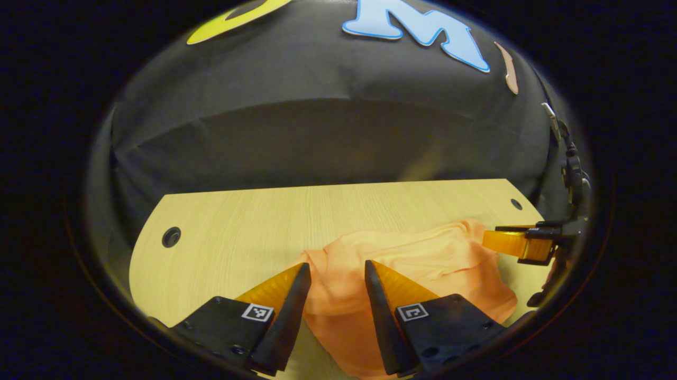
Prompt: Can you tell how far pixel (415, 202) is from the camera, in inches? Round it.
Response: Around 12 in.

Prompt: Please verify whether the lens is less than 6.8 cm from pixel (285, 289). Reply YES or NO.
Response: NO

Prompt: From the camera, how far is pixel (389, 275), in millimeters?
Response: Maybe 110 mm.

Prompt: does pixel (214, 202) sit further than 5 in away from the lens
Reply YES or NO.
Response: YES

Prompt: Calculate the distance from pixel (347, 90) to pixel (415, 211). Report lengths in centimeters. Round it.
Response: Approximately 27 cm.

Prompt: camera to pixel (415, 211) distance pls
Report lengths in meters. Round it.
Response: The depth is 0.30 m.

